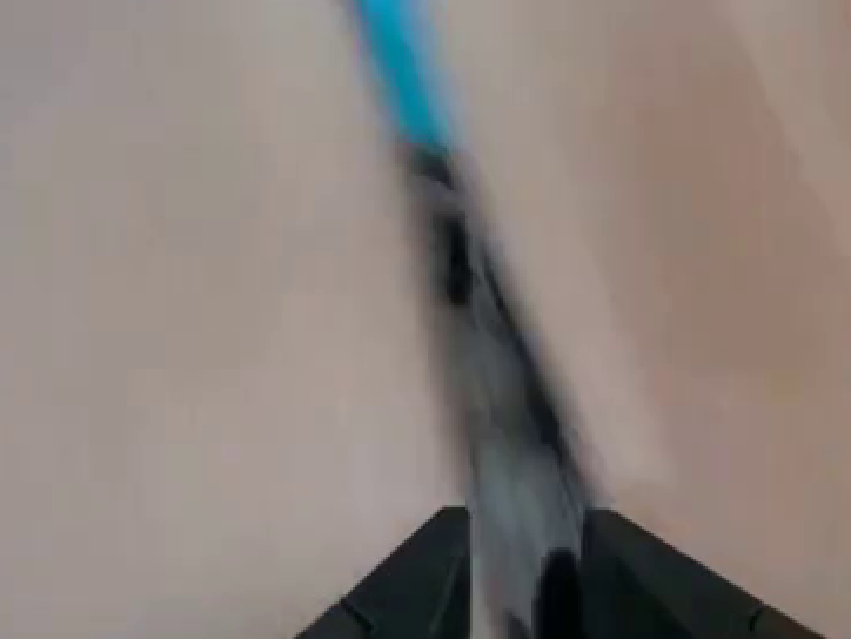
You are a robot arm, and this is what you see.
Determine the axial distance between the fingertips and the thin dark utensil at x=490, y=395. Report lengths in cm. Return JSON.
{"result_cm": 2.8}
